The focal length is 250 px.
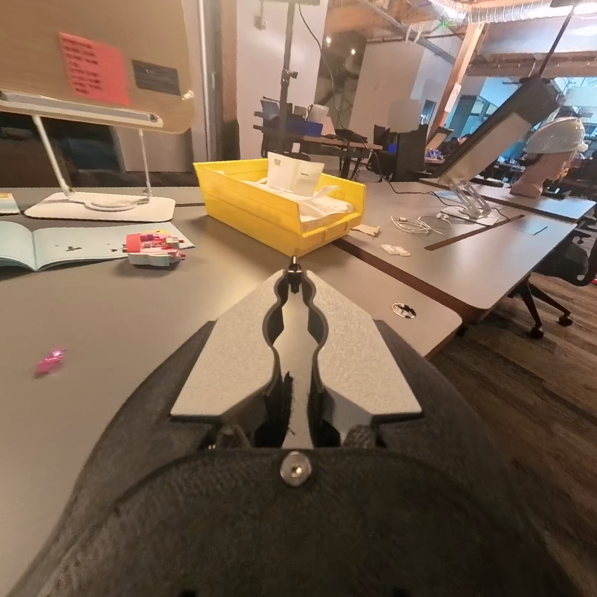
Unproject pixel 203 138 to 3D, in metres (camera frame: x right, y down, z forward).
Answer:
(-1.432, -2.425, 3.789)

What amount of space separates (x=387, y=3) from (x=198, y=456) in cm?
686.5

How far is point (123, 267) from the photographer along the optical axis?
0.344m

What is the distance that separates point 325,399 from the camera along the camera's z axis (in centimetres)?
7.1

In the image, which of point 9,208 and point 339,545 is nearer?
point 339,545

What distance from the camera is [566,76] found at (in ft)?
14.807

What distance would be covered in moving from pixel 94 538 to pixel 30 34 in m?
0.637

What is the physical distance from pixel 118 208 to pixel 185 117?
0.721 feet

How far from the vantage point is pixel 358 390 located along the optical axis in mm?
70

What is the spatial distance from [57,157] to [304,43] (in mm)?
4686

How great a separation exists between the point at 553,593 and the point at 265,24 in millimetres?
5969

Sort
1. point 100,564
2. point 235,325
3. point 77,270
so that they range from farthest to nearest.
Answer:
point 77,270
point 235,325
point 100,564

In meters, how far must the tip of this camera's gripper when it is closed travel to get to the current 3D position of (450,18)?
6.692

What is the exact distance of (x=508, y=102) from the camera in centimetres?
61.8

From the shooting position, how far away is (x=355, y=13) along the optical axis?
468.1cm

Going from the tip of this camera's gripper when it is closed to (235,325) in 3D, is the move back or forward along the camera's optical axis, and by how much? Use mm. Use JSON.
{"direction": "back", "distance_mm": 59}

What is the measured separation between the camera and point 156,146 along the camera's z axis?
349.6cm

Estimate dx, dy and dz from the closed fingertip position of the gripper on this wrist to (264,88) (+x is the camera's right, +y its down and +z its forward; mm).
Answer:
(-605, -3680, 4260)

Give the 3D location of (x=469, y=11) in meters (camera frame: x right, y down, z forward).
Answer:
(2.854, -4.786, 4.184)

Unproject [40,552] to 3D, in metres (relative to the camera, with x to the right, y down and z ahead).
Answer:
(-0.129, 0.127, 0.125)

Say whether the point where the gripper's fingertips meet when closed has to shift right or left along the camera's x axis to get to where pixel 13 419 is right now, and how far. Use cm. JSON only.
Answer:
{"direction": "left", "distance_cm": 19.7}

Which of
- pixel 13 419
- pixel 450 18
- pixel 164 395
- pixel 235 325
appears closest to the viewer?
pixel 164 395

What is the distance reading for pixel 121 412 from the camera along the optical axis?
6.7 centimetres

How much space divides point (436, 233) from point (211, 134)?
14.540 ft

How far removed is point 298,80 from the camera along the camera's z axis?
4.762 metres

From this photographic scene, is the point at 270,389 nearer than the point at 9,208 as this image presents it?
Yes

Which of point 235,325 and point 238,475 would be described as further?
point 235,325
